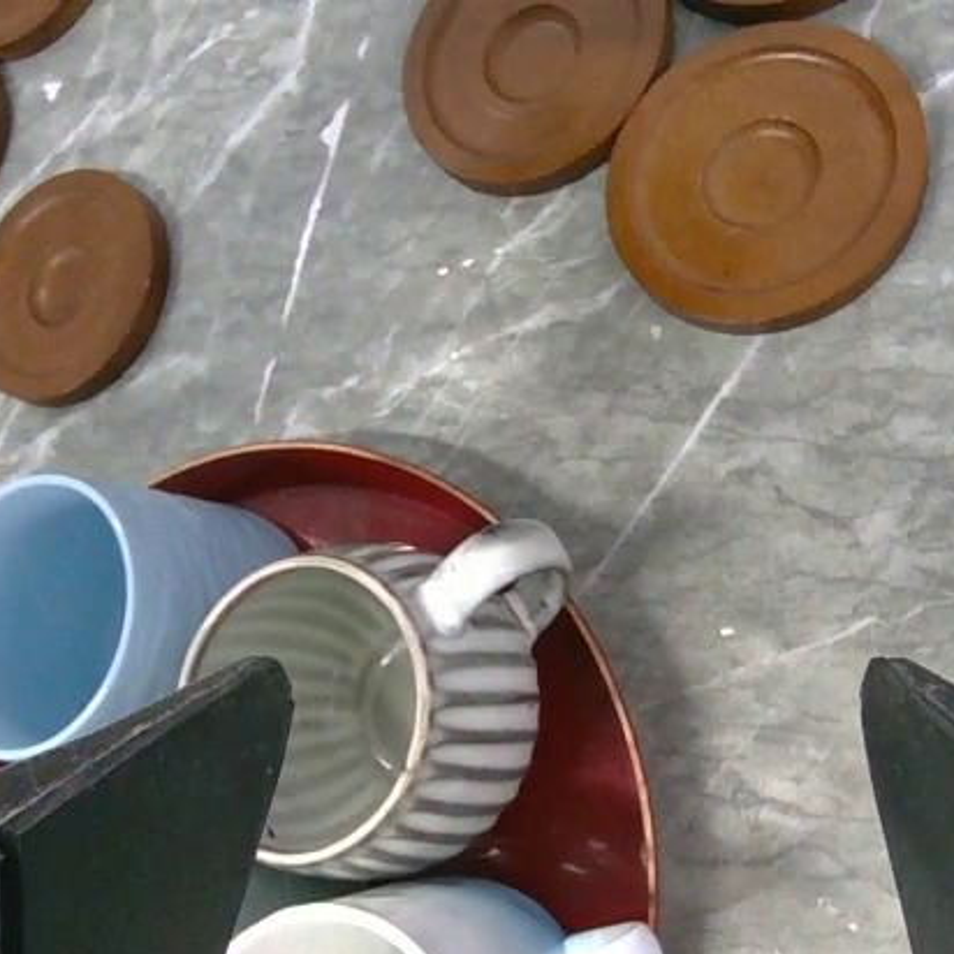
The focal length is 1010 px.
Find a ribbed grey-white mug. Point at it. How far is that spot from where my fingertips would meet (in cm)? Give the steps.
Where the fingertips would meet: at (572, 678), depth ~ 14.9 cm
Ribbed grey-white mug: at (385, 716), depth ~ 33.9 cm
Ahead = object depth - fingertip depth = 33.9 - 14.9 = 19.0 cm
Right of the fingertips ~ -7.0 cm
Down from the fingertips ~ 3.7 cm
Straight-line distance = sqrt(ahead**2 + right**2 + down**2) = sqrt(19.0**2 + (-7.0)**2 + 3.7**2) = 20.6 cm
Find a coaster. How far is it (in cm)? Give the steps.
Position in the image: (767, 179)
Edge pixels: (610, 178), (925, 178)
Span in the image = 925 - 610 = 315 px
Physical span ~ 10.8 cm
Depth = focal length * physical span / span in the image = 1010 * 10.8 / 315 = 34.6 cm
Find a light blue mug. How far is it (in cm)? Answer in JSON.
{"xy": [84, 573], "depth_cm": 35.0}
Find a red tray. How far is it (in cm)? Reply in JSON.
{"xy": [568, 846], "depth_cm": 32.7}
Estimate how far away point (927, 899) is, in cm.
12.0
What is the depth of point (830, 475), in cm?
32.2
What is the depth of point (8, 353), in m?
0.450
